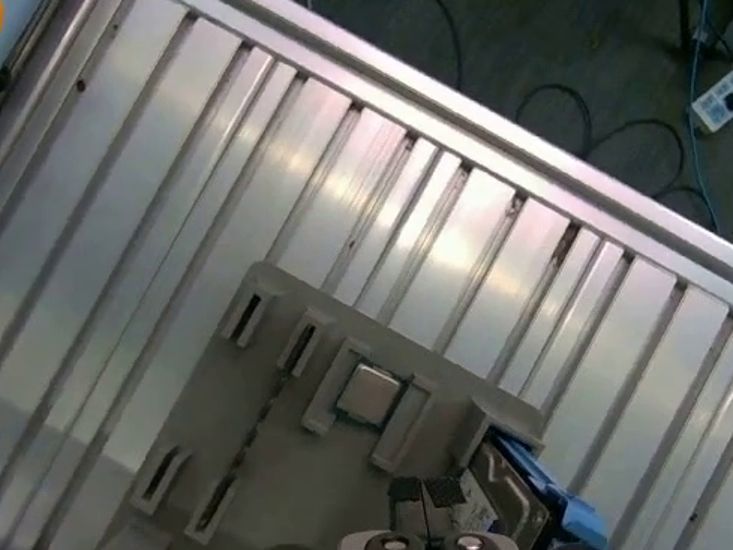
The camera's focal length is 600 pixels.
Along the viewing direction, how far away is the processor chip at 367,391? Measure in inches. ~14.1 inches
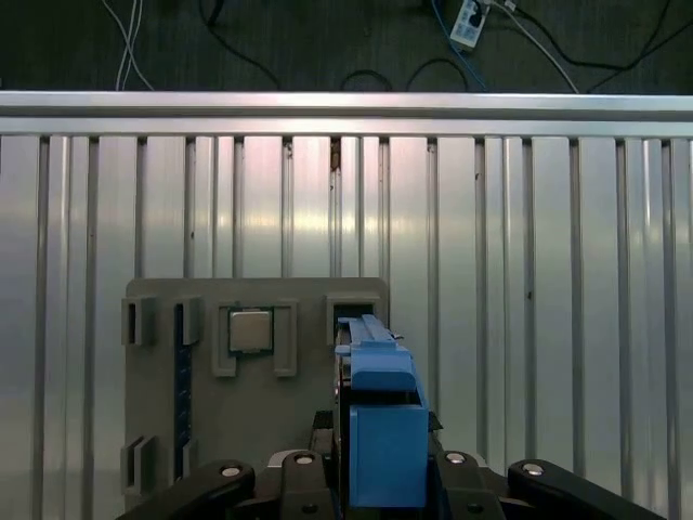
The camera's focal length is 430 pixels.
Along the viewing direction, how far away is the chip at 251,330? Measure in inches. ~13.0 inches
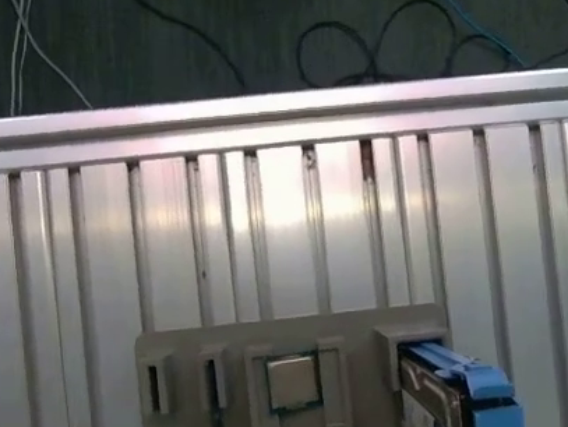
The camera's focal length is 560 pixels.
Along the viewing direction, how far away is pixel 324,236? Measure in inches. ~14.9 inches
